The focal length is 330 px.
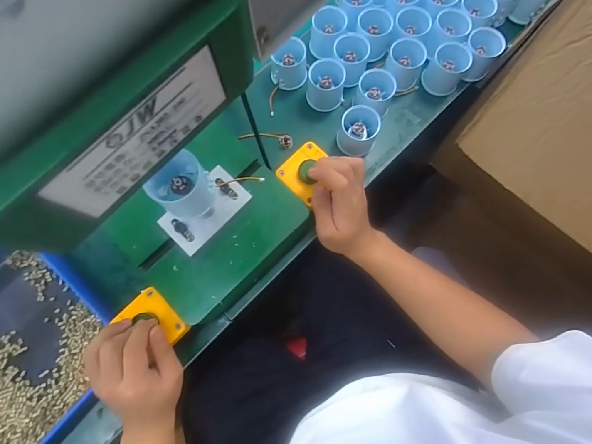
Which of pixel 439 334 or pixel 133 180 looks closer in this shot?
pixel 133 180

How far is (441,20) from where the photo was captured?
50.1 cm

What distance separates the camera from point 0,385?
402 mm

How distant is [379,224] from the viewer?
1.166 m

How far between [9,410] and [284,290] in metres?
0.390

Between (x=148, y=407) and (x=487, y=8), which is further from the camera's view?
(x=487, y=8)

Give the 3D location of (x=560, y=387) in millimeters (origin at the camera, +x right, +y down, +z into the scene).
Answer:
(232, 145, 289)

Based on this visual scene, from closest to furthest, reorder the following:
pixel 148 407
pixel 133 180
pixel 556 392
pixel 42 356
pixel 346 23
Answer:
pixel 133 180 → pixel 556 392 → pixel 148 407 → pixel 42 356 → pixel 346 23

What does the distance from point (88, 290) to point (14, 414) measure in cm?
16.3

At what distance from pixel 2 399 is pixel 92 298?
0.157 m

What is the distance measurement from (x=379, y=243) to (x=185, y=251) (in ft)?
0.804

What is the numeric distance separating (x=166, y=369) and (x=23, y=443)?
0.206 meters

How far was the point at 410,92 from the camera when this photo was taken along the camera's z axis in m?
0.514

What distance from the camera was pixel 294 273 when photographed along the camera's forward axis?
56.8cm

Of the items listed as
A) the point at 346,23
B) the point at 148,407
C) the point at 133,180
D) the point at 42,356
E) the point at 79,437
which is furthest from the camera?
the point at 79,437

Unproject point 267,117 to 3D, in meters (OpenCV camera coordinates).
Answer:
(-0.043, -0.159, 0.499)

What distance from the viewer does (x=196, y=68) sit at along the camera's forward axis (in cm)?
12.3

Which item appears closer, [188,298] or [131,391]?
[131,391]

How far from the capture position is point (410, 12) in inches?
19.66

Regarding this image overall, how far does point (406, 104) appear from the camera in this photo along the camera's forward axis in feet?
1.672

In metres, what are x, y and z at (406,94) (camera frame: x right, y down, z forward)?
(0.173, -0.200, 0.515)

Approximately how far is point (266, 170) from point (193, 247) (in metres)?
0.127

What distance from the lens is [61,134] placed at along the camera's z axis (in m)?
0.107
